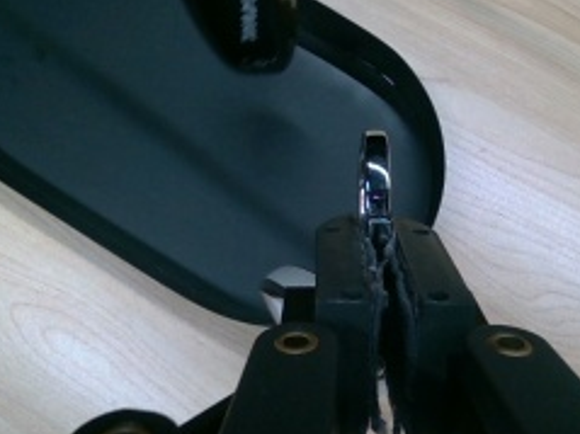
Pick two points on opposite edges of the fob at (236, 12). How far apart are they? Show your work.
True size ≈ 3.7 cm
Opposite edges: (192, 12), (294, 12)
Apparent size = 294 - 192 = 102 px
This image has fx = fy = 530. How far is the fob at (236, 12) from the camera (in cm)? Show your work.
Depth = focal length × true size / apparent size = 530 × 3.7 / 102 = 19.2 cm
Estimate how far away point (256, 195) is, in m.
0.274
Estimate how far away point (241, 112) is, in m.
0.280
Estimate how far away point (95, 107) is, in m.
0.282
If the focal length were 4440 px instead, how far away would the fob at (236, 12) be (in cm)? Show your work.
Depth = focal length × true size / apparent size = 4440 × 3.7 / 102 = 161.1 cm
